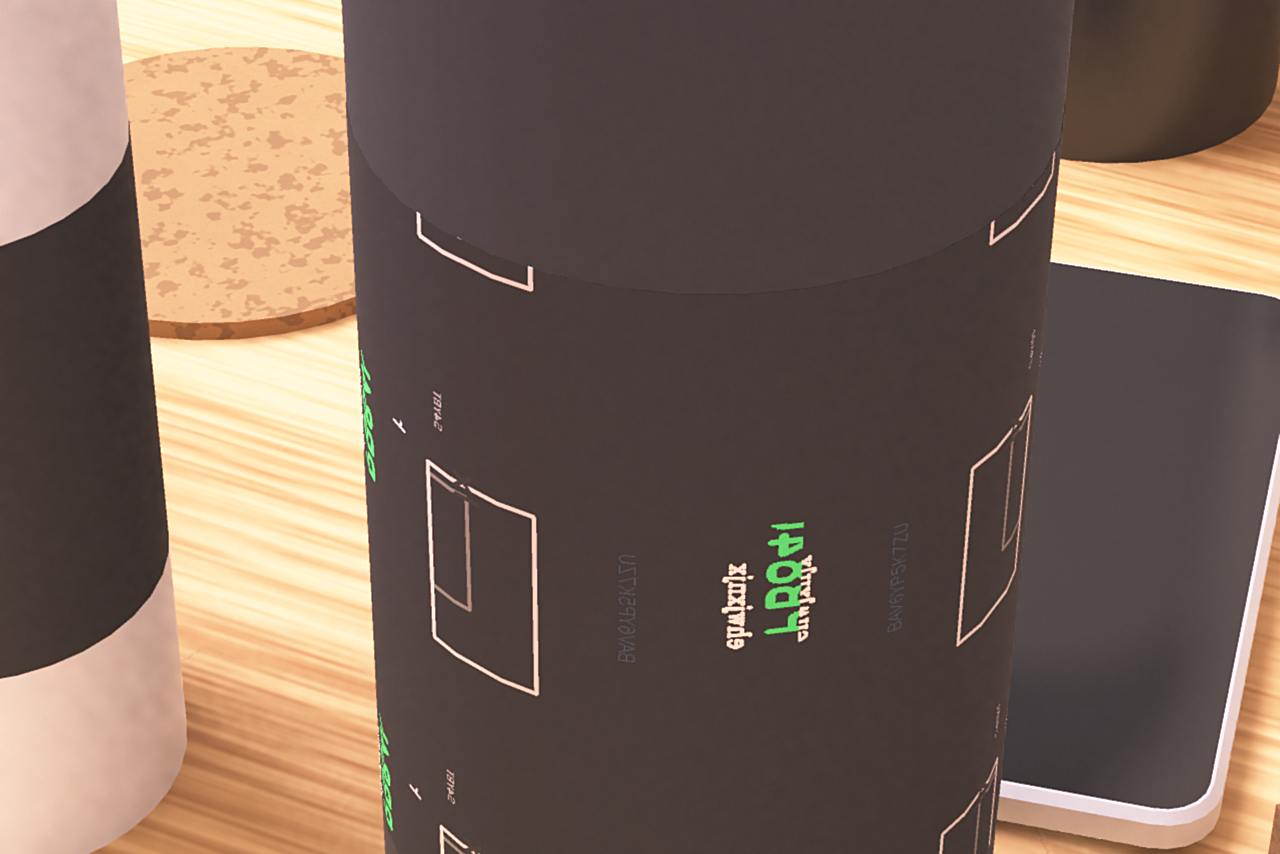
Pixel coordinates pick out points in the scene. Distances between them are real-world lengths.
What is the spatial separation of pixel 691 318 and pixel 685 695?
0.188 feet

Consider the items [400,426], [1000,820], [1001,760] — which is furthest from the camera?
[1000,820]

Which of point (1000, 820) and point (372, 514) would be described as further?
point (1000, 820)

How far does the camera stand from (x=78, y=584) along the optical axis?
513 mm

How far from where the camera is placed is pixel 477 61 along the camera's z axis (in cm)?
38.7

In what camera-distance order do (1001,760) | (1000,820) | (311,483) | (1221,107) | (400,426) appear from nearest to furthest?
1. (400,426)
2. (1001,760)
3. (1000,820)
4. (311,483)
5. (1221,107)

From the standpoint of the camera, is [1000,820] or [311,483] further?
[311,483]

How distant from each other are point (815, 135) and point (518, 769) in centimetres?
10.5

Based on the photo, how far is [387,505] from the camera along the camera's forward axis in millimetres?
446

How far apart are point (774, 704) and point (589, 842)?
3.4 cm

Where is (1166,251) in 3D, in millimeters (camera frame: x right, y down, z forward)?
(102, -34, 677)

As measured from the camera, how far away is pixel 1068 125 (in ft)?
2.287

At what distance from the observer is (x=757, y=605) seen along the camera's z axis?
42.4 centimetres

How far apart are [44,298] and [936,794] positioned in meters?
0.139

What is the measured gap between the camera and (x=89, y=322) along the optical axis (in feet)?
1.612

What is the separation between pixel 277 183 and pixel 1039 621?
0.192m

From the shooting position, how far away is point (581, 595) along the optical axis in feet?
1.398

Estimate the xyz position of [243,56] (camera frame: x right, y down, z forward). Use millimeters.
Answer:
(-82, -76, 723)

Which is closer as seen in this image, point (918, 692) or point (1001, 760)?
point (918, 692)

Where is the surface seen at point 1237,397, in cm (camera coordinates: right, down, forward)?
(10.7, -0.5, 62.6)

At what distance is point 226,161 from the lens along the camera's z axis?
692 mm

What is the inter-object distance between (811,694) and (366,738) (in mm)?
146

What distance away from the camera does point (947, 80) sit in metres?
0.388
